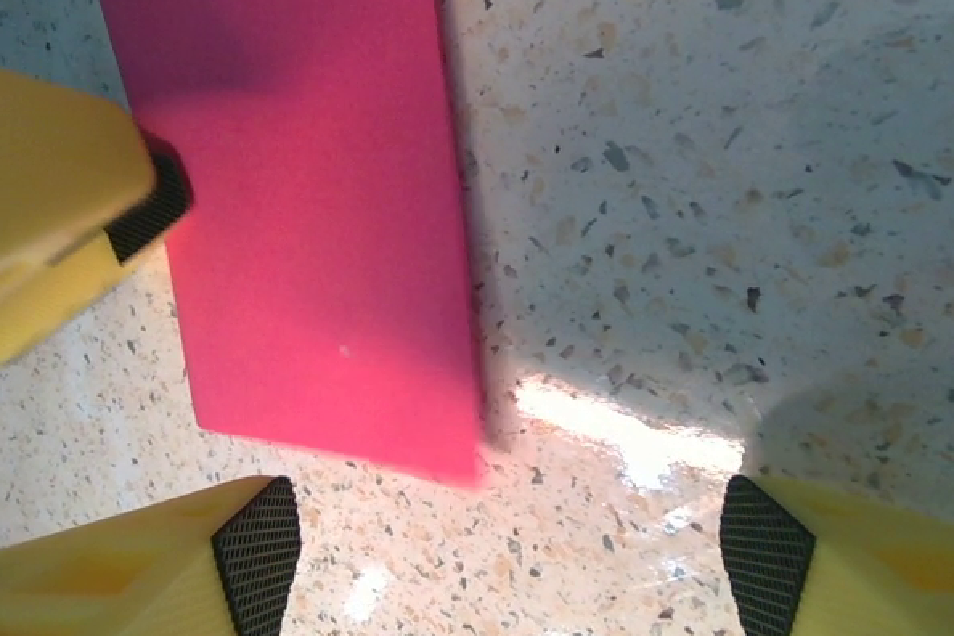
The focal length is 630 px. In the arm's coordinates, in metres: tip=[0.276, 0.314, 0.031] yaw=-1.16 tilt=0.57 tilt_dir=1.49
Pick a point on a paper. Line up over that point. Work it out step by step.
Paper: at (307, 156)
Where the gripper would land: (573, 444)
Offset right in the picture: about -0.058 m
Offset up in the picture: about 0.052 m
Picture right, in the arm's axes = (cos(yaw), sin(yaw)) = (cos(-1.16), sin(-1.16)) = (0.399, -0.917)
Picture up, in the arm's axes = (-sin(yaw), cos(yaw)) = (0.917, 0.399)
Move = offset right * picture right + offset up * picture up = -0.058 * (0.399, -0.917) + 0.052 * (0.917, 0.399) = (0.025, 0.074) m
Target = tip + move = (0.276, 0.314) + (0.025, 0.074) = (0.301, 0.388) m
Distance to move = sqrt(0.025^2 + 0.074^2) = 0.078 m
Lined up before the move (within 0.02 m)? 0.078 >= 0.02, so no
